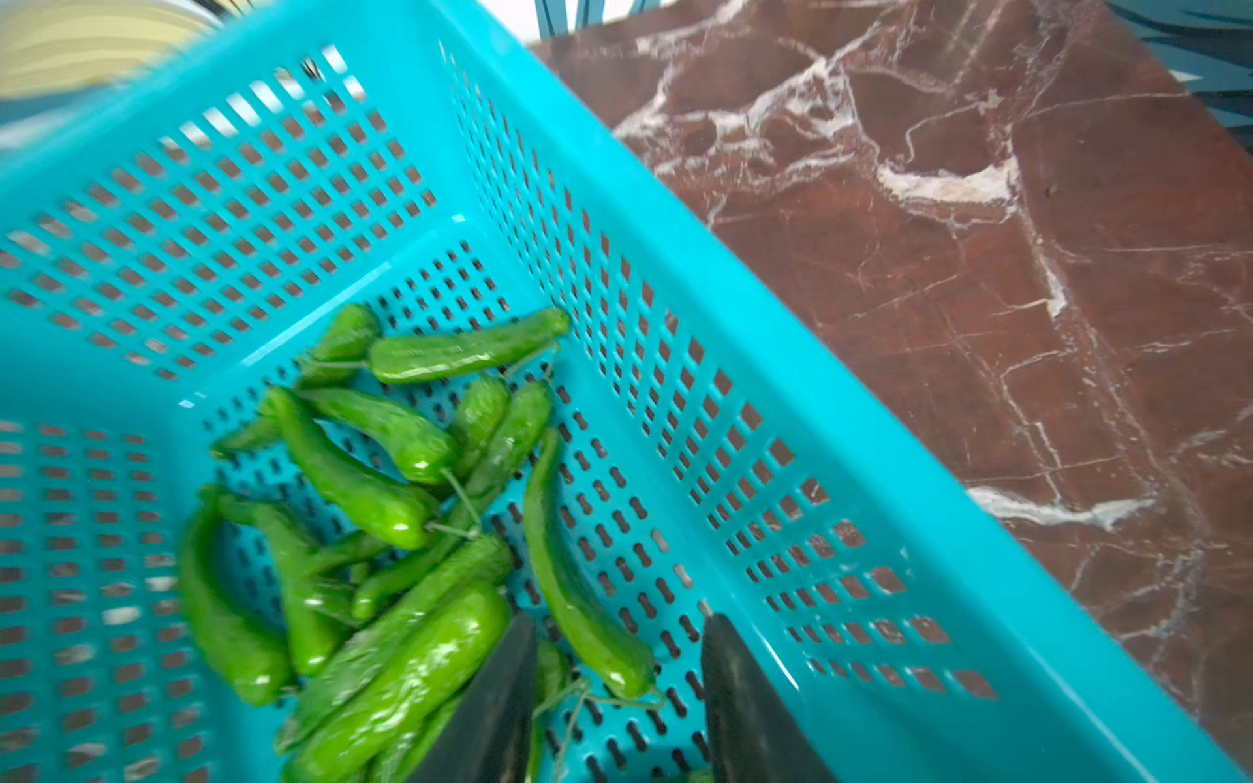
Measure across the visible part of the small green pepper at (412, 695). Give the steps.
True size ~ 2.2 cm
Edge pixels: (383, 667), (431, 713)
Size in the image = sqrt((431 - 383)**2 + (713 - 667)**2) = 66 px
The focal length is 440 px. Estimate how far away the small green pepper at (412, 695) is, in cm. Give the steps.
Depth = focal length * true size / size in the image = 440 * 2.2 / 66 = 14.7 cm
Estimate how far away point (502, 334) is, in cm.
21.0
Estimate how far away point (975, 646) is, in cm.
8.3
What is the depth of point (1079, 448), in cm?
17.6
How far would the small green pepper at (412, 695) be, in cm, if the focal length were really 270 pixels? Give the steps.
Depth = focal length * true size / size in the image = 270 * 2.2 / 66 = 9.0 cm
